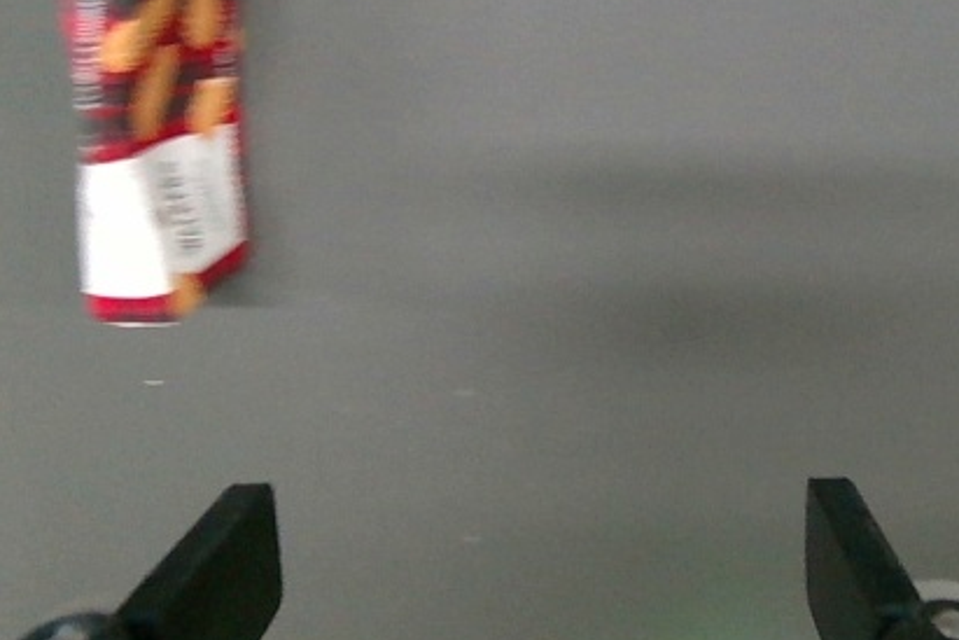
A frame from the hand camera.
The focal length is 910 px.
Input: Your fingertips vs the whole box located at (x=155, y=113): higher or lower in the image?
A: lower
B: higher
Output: A
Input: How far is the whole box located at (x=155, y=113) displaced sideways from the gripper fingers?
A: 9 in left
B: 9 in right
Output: A
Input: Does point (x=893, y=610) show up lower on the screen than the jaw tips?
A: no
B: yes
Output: B
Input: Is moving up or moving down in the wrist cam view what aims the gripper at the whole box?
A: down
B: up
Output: B
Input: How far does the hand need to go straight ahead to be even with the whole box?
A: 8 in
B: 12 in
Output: B
